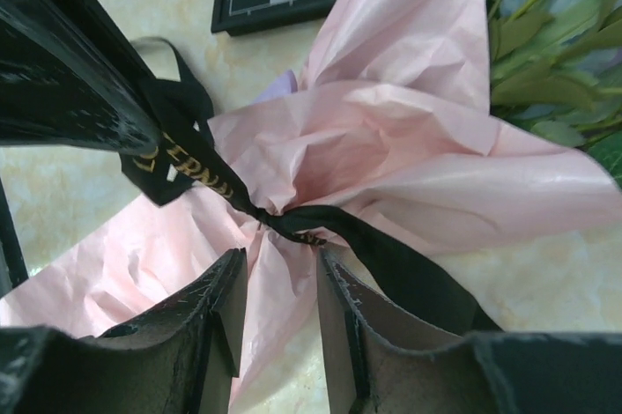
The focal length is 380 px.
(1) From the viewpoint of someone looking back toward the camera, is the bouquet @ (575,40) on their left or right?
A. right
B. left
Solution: B
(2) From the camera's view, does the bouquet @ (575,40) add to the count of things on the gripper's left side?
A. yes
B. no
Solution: B
